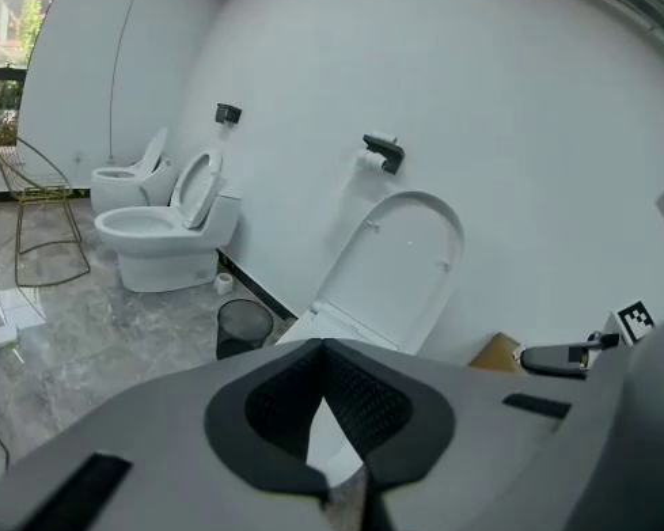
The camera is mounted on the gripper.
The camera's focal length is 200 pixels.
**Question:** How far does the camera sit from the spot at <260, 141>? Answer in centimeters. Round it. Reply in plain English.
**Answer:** The z-distance from the camera to the spot at <260, 141> is 104 centimeters.

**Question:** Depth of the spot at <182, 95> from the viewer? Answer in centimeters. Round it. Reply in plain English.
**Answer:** The photo places the spot at <182, 95> at a depth of 130 centimeters.

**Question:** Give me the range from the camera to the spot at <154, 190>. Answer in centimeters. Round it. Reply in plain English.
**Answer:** The distance from the camera to the spot at <154, 190> is 111 centimeters.

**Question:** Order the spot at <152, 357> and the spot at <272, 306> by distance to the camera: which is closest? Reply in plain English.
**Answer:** Comparing the spot at <152, 357> with the spot at <272, 306>, the nearer to the camera is the spot at <152, 357>.

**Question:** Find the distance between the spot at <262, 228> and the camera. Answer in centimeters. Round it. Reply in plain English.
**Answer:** Looking through the camera, the spot at <262, 228> is about 117 centimeters away.

